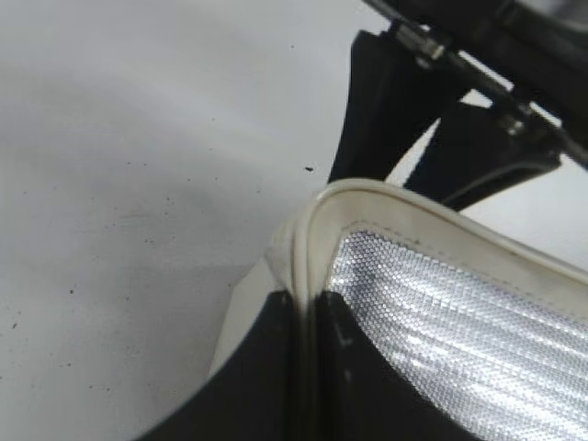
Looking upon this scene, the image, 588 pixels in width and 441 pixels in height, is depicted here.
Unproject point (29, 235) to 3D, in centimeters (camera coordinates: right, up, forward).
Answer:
(-13.7, -1.6, 23.7)

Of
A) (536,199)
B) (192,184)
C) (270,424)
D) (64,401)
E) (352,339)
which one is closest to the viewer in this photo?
(270,424)

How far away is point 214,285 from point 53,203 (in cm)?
9.6

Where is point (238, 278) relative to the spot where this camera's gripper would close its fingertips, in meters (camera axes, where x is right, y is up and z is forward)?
(-0.033, -0.009, 0.131)

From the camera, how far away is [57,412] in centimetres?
21.8

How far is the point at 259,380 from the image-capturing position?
78 mm

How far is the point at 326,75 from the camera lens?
0.979ft

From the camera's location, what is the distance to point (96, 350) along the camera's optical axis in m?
0.228

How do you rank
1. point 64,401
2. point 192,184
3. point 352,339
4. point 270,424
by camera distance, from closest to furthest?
1. point 270,424
2. point 352,339
3. point 64,401
4. point 192,184

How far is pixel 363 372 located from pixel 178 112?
22.5cm

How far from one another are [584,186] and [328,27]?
20.7 centimetres

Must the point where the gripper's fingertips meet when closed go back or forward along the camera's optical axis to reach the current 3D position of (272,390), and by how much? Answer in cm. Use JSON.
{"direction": "back", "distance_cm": 4.6}

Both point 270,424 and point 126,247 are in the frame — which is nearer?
point 270,424

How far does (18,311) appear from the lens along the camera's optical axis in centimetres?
22.7

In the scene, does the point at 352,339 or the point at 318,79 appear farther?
the point at 318,79

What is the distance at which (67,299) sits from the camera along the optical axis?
232mm

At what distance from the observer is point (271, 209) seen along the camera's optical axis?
0.266 metres

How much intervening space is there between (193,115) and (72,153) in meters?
0.071

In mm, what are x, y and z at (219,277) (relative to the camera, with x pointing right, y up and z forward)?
(-41, -40, 249)

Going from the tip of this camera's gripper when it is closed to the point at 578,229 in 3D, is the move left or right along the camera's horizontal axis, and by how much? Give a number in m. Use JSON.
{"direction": "right", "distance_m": 0.186}

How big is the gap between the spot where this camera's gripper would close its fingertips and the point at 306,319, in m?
0.017

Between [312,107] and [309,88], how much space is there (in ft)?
0.043

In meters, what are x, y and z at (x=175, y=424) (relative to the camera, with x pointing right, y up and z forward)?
(-0.017, -0.031, 0.065)

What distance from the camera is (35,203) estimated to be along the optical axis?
242 mm

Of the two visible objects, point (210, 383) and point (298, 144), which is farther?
point (298, 144)

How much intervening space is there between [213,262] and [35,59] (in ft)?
0.516

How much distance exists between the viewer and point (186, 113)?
273 millimetres
